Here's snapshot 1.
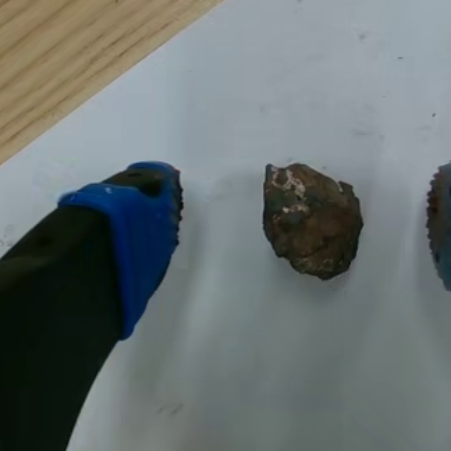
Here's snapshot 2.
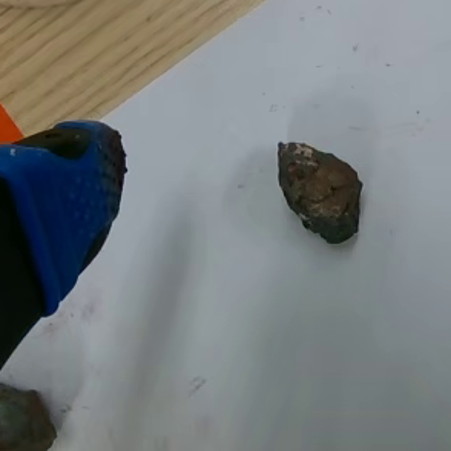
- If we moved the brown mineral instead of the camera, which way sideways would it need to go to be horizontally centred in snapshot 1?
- left
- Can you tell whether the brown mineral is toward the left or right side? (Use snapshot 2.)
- right
